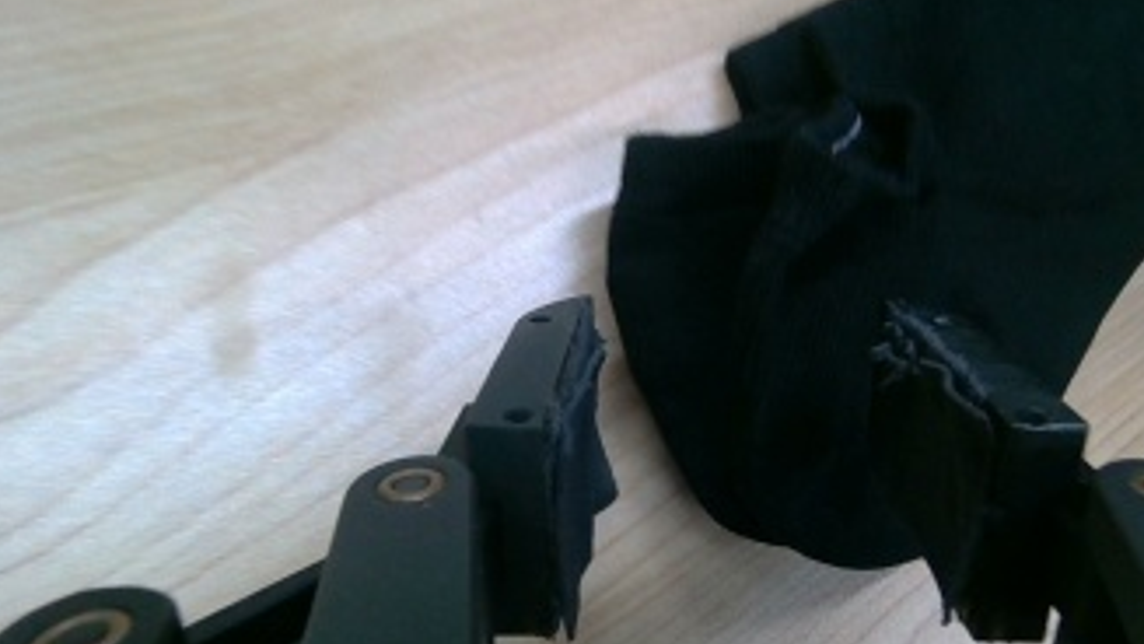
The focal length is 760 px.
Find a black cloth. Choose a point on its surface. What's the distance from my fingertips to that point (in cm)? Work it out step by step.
Where the fingertips would meet: at (729, 363), depth ≈ 11.2 cm
Black cloth: at (1012, 106), depth ≈ 16.0 cm
Forward = object depth − fingertip depth = 16.0 − 11.2 = 4.8 cm
Right of the fingertips ≈ 6.4 cm
Down from the fingertips ≈ -5.3 cm
Total distance = √(forward² + right² + down²) = √(4.8² + 6.4² + (-5.3)²) = 9.6 cm
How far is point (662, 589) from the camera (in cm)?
12.2
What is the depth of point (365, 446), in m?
0.113
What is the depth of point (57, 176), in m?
0.110
